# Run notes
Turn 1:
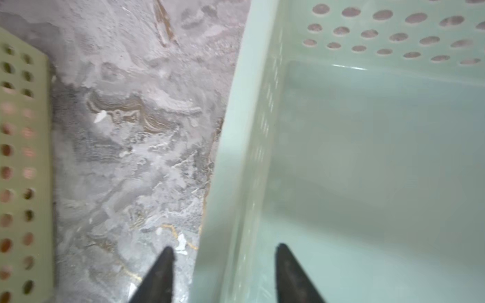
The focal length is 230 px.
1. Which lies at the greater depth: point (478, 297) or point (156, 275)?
point (478, 297)
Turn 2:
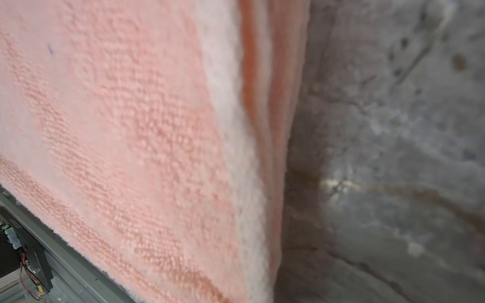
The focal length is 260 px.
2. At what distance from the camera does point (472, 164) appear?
0.052 m
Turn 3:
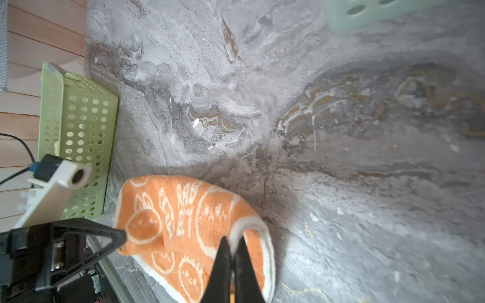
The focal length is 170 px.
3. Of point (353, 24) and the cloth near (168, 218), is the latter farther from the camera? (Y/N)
Y
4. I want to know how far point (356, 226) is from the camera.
0.120 m
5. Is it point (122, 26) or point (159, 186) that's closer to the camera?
point (159, 186)
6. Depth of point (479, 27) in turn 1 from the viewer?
0.115 m
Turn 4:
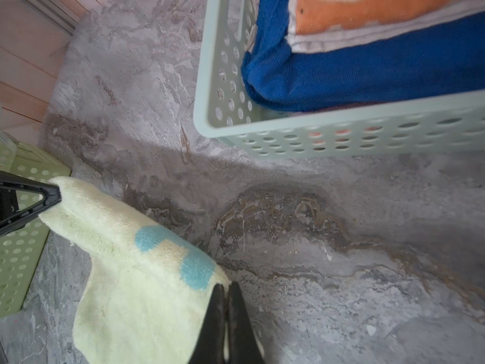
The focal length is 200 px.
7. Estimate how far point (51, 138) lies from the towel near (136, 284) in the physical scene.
0.439 m
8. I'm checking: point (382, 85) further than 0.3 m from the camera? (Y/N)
N
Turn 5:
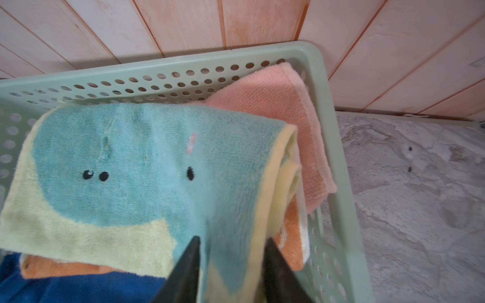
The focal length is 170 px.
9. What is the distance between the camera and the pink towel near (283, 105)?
0.137 m
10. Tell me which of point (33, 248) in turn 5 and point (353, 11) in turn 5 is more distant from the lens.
point (33, 248) in turn 5
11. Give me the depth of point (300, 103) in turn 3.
0.141 m
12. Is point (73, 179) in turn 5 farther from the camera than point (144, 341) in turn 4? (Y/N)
N
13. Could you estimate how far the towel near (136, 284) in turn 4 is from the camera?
0.211 m
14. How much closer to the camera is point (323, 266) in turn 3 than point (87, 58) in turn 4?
0.289 m
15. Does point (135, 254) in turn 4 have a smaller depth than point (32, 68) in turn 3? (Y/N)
Y
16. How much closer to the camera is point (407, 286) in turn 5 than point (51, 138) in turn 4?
0.256 m
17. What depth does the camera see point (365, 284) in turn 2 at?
0.070 m
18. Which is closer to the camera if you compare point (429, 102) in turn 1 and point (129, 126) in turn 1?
point (429, 102) in turn 1
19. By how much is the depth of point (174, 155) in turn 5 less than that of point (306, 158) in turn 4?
0.045 m
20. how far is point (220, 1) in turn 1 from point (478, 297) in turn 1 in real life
0.247 m
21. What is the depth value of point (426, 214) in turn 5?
0.185 m
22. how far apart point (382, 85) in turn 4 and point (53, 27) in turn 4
0.789 m
